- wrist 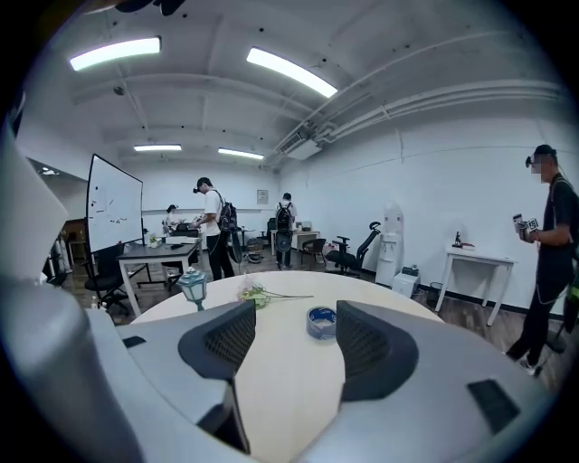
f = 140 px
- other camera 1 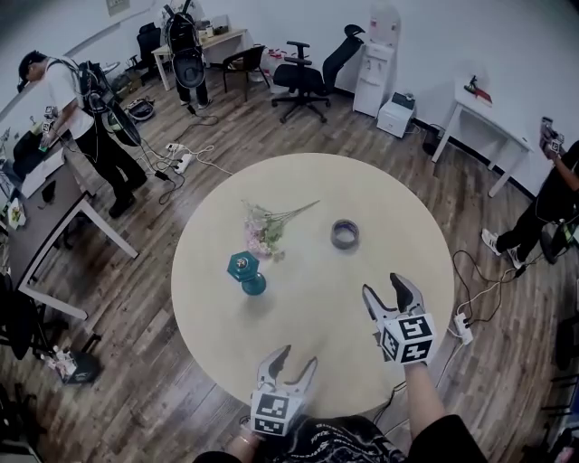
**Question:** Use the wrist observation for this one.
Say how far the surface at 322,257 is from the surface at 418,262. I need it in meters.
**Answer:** 2.03 m

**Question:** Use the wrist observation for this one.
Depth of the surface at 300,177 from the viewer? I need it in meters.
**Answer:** 4.30 m

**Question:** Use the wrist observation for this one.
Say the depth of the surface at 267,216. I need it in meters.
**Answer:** 5.30 m

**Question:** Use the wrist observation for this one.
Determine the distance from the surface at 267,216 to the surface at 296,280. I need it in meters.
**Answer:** 4.81 m

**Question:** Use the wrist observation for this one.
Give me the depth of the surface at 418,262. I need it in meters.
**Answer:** 1.71 m

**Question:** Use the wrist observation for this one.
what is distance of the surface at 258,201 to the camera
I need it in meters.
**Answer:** 5.08 m

